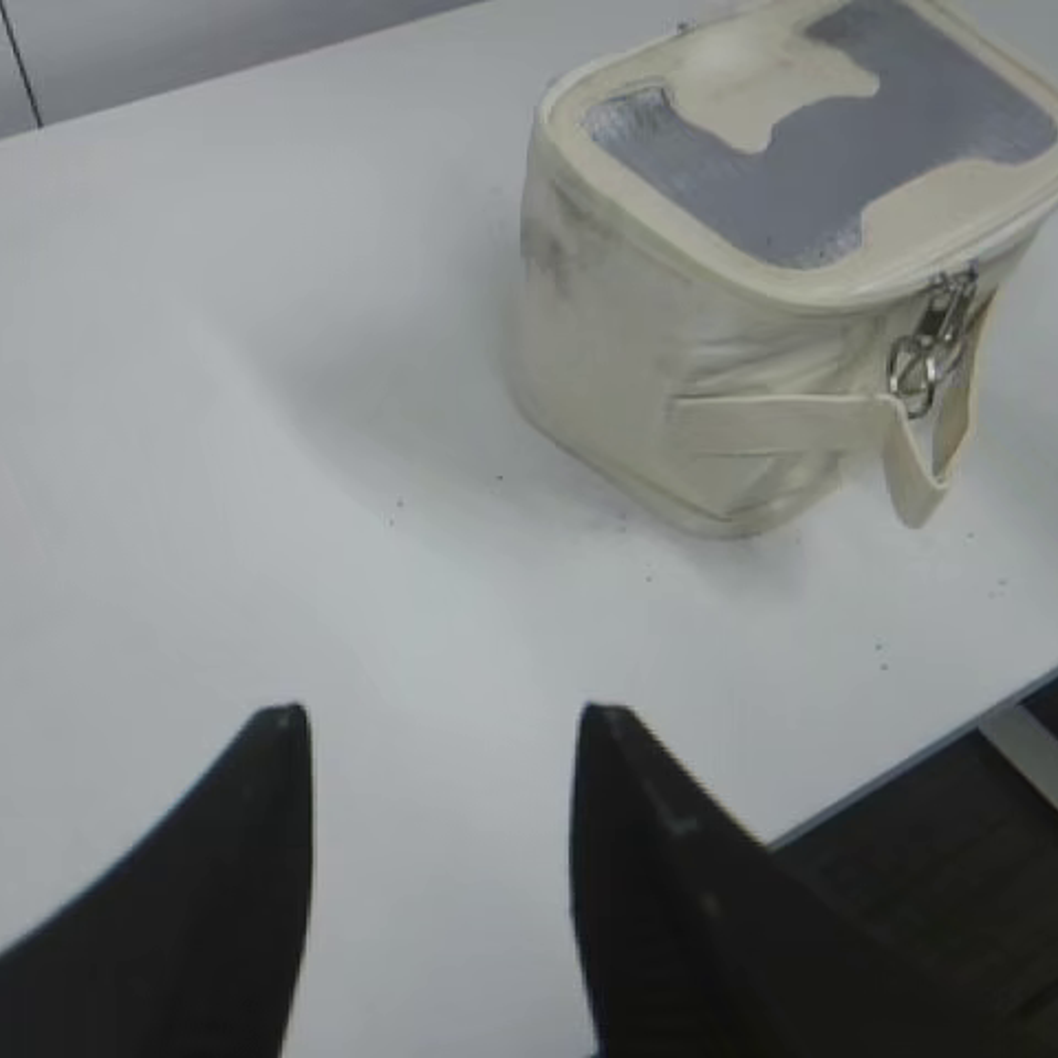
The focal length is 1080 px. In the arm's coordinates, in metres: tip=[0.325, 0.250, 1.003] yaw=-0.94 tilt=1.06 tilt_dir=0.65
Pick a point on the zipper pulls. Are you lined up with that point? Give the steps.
Zipper pulls: at (924, 353)
Where the gripper would land, going straight down: below the image
Error right in the image: about 0.168 m
Error up in the image: about 0.228 m
Image right, in the arm's axes = (cos(yaw), sin(yaw)) = (cos(-0.94), sin(-0.94)) = (0.590, -0.808)
Image up, in the arm's axes = (-sin(yaw), cos(yaw)) = (0.808, 0.590)
Move = error right * image right + error up * image up = 0.168 * (0.590, -0.808) + 0.228 * (0.808, 0.590) = (0.283, -0.001) m
Target = tip + move = (0.325, 0.250) + (0.283, -0.001) = (0.608, 0.249) m
Length of the move = sqrt(0.283^2 + (-0.001)^2) = 0.283 m
Lined up (within 0.02 m)? 0.283 >= 0.02, so no
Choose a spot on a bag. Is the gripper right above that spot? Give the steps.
Bag: at (660, 375)
Where the gripper would land, going straight down: below the image
Error right in the image: about 0.080 m
Error up in the image: about 0.231 m
Image right, in the arm's axes = (cos(yaw), sin(yaw)) = (cos(-0.94), sin(-0.94)) = (0.590, -0.808)
Image up, in the arm's axes = (-sin(yaw), cos(yaw)) = (0.808, 0.590)
Move = error right * image right + error up * image up = 0.080 * (0.590, -0.808) + 0.231 * (0.808, 0.590) = (0.234, 0.072) m
Target = tip + move = (0.325, 0.250) + (0.234, 0.072) = (0.559, 0.322) m
Length of the move = sqrt(0.234^2 + 0.072^2) = 0.245 m
Lined up (within 0.02 m)? 0.245 >= 0.02, so no
